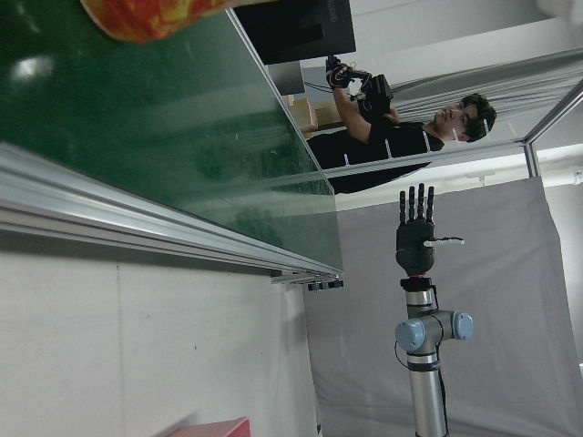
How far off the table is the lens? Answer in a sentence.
The camera is 130 mm above the table.

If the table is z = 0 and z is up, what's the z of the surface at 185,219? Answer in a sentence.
The surface at 185,219 is 0 mm above the table.

